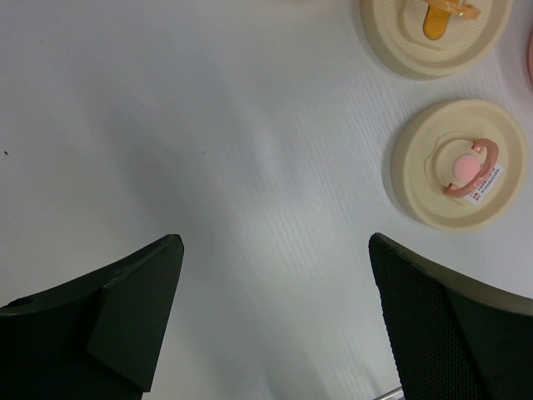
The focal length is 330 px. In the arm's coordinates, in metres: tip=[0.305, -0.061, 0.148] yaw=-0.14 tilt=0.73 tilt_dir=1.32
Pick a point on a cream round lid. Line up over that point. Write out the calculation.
Cream round lid: pixel (461, 154)
Where the gripper would land: (259, 200)
Gap right in the picture ≈ 0.170 m
Gap up in the picture ≈ 0.038 m
Picture right, in the arm's axes = (cos(yaw), sin(yaw)) = (cos(-0.14), sin(-0.14)) = (0.990, -0.140)
Picture up, in the arm's axes = (-sin(yaw), cos(yaw)) = (0.140, 0.990)
Move = gap right × picture right + gap up × picture up = 0.170 × (0.990, -0.140) + 0.038 × (0.140, 0.990) = (0.174, 0.014) m
Goal = tip + move = (0.305, -0.061) + (0.174, 0.014) = (0.479, -0.047) m
Distance to move = √(0.174² + 0.014²) = 0.175 m
Already lined up (within 0.02 m)? 0.175 ≥ 0.02, so no
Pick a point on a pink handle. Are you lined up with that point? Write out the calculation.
Pink handle: pixel (455, 192)
Where the gripper would land: (259, 200)
Gap right in the picture ≈ 0.165 m
Gap up in the picture ≈ 0.007 m
Picture right, in the arm's axes = (cos(yaw), sin(yaw)) = (cos(-0.14), sin(-0.14)) = (0.990, -0.140)
Picture up, in the arm's axes = (-sin(yaw), cos(yaw)) = (0.140, 0.990)
Move = gap right × picture right + gap up × picture up = 0.165 × (0.990, -0.140) + 0.007 × (0.140, 0.990) = (0.164, -0.016) m
Goal = tip + move = (0.305, -0.061) + (0.164, -0.016) = (0.469, -0.077) m
Distance to move = √(0.164² + (-0.016)²) = 0.165 m
Lined up (within 0.02 m)? 0.165 ≥ 0.02, so no
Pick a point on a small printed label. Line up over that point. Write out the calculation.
Small printed label: pixel (481, 192)
Where the gripper would land: (259, 200)
Gap right in the picture ≈ 0.193 m
Gap up in the picture ≈ 0.006 m
Picture right, in the arm's axes = (cos(yaw), sin(yaw)) = (cos(-0.14), sin(-0.14)) = (0.990, -0.140)
Picture up, in the arm's axes = (-sin(yaw), cos(yaw)) = (0.140, 0.990)
Move = gap right × picture right + gap up × picture up = 0.193 × (0.990, -0.140) + 0.006 × (0.140, 0.990) = (0.192, -0.021) m
Goal = tip + move = (0.305, -0.061) + (0.192, -0.021) = (0.497, -0.082) m
Distance to move = √(0.192² + (-0.021)²) = 0.193 m
Already lined up (within 0.02 m)? 0.193 ≥ 0.02, so no
